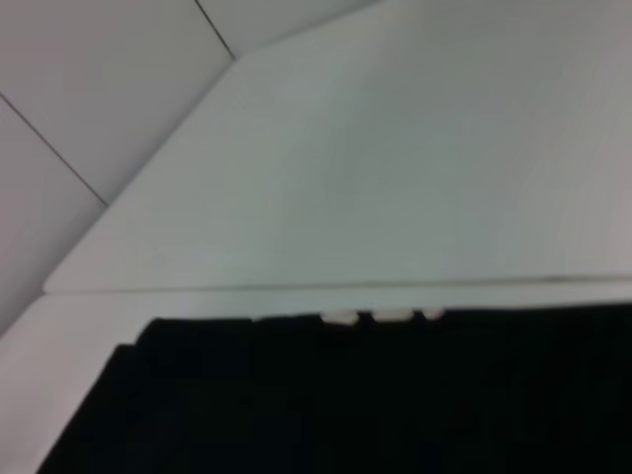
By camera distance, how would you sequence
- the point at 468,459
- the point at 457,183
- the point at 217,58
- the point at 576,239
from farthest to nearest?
the point at 217,58 > the point at 457,183 > the point at 576,239 > the point at 468,459

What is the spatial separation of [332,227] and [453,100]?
19.4cm

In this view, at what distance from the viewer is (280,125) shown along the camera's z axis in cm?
81.5

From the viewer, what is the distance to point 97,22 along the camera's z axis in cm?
94.3

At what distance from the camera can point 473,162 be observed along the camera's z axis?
1.735 feet

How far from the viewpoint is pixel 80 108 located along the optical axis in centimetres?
92.3

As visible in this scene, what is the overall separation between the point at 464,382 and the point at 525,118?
275mm

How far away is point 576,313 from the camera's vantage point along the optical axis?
36.1 centimetres

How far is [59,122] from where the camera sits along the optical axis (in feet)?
2.947

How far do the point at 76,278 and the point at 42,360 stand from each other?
0.146 meters

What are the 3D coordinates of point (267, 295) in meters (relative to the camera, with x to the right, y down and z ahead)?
(-0.050, 0.052, 0.542)

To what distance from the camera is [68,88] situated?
909mm

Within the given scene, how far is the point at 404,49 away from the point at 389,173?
10.92 inches

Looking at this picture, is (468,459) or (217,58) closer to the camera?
(468,459)

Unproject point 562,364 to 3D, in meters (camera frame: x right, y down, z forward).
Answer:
(0.135, 0.071, 0.340)

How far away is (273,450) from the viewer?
0.405 metres

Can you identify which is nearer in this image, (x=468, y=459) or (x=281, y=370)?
(x=468, y=459)

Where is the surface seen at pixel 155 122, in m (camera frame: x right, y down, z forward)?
(-0.284, -0.198, 1.027)

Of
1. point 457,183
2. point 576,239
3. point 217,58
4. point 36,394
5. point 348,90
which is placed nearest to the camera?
point 576,239

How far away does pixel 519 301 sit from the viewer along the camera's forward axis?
1.288ft

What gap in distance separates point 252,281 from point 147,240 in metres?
0.251

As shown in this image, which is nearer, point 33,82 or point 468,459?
point 468,459

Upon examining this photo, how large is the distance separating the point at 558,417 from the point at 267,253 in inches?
13.36
